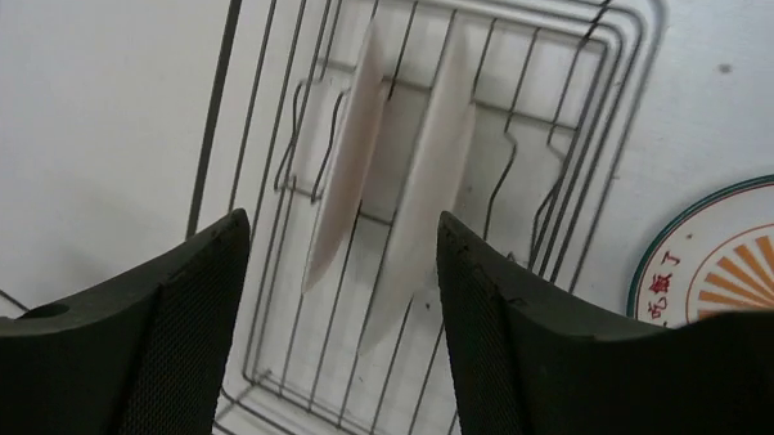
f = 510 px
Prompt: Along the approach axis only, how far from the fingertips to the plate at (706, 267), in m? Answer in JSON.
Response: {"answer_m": 0.082}

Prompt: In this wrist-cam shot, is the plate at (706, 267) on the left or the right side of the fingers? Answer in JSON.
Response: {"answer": "right"}

